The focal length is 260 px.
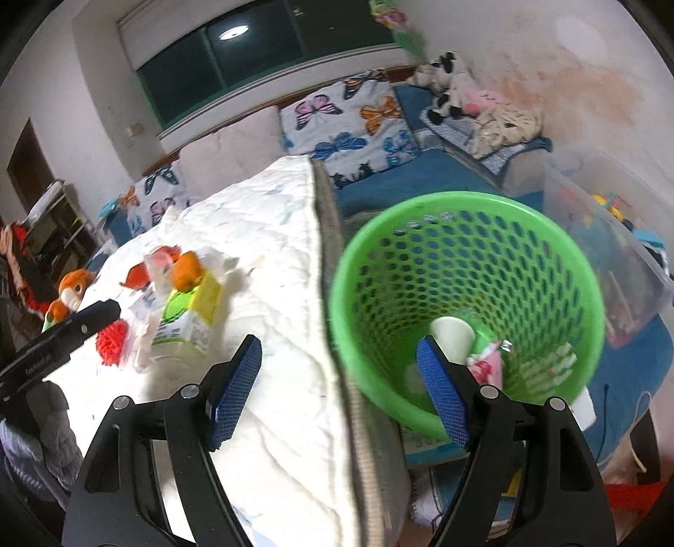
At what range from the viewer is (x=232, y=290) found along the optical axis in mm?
292

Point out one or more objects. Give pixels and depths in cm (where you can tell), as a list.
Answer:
- white paper cup (453, 336): 34.8 cm
- green perforated basket (463, 210): 28.9 cm
- spiky red ball (111, 343)
- clear plastic storage bin (611, 252)
- pink-and-white wrapper (484, 370): 28.5 cm
- green-and-yellow drink carton (187, 315): 21.8 cm

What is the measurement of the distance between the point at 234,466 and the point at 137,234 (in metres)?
1.583

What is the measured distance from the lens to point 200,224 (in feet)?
1.574

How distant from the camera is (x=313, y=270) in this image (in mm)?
277

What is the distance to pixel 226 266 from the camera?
13.17 inches

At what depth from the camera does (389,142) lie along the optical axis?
1059mm

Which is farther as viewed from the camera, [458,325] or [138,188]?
[138,188]

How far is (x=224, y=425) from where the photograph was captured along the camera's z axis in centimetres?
6.7

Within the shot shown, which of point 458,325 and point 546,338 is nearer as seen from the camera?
point 546,338

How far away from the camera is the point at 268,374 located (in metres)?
0.199

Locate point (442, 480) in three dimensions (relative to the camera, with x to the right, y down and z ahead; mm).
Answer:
(175, 353, 305)

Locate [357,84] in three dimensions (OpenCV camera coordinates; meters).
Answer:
(0.082, -0.847, 0.949)

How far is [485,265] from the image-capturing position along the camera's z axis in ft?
1.064

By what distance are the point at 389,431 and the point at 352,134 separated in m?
1.123

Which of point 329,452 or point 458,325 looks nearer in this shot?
point 329,452

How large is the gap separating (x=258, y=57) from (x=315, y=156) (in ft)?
4.205

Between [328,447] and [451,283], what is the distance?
1.009 ft
